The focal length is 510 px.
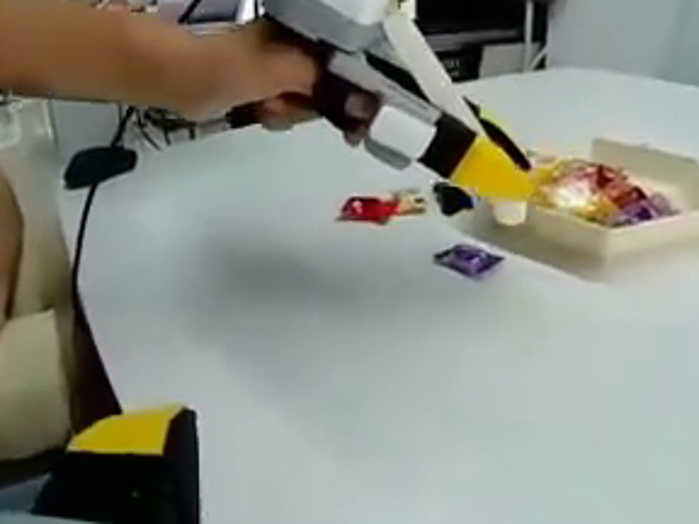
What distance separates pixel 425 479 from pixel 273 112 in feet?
0.729

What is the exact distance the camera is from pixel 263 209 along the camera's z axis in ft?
1.501

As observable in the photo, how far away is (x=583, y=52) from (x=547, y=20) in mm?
294

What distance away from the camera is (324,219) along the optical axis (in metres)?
0.429

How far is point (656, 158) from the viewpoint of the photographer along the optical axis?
412 mm

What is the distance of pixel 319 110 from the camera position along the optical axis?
0.924 feet

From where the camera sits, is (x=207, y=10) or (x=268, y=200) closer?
(x=268, y=200)

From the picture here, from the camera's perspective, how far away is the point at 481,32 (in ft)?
7.853

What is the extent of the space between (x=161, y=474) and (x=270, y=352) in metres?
0.189

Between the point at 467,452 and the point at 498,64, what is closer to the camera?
the point at 467,452

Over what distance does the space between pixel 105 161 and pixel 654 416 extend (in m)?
0.623

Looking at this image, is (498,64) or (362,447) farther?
(498,64)

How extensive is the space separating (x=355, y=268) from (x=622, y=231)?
182 millimetres

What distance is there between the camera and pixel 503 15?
2.901 m

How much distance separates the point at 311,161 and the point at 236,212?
14.6cm

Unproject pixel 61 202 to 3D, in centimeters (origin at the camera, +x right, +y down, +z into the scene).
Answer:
(-33.5, -5.5, 52.3)

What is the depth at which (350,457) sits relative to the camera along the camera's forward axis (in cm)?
20.8

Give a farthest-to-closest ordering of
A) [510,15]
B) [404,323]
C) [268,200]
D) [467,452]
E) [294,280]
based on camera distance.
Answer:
1. [510,15]
2. [268,200]
3. [294,280]
4. [404,323]
5. [467,452]

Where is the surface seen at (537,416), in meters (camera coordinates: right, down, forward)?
(0.081, 0.072, 0.213)

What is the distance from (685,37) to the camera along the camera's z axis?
1.996 meters

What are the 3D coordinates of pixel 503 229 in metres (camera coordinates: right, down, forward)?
(0.118, -0.024, 0.380)

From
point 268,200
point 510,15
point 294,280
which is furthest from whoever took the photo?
point 510,15

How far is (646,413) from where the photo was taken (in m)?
0.199
